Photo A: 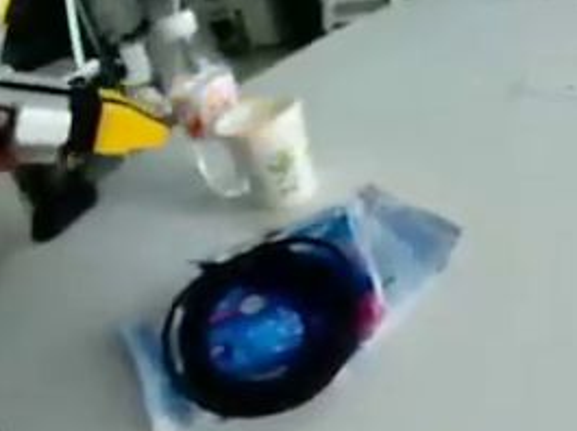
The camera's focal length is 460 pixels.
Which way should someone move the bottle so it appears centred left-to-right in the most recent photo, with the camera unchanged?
Right.
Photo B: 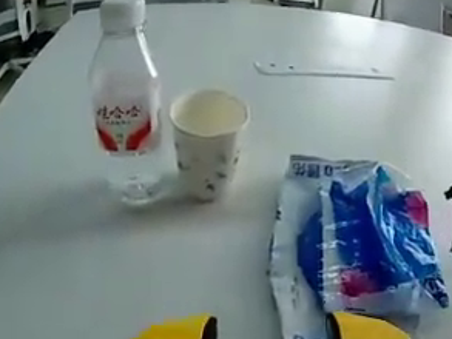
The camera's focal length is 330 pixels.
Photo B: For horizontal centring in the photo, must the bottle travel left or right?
Right.
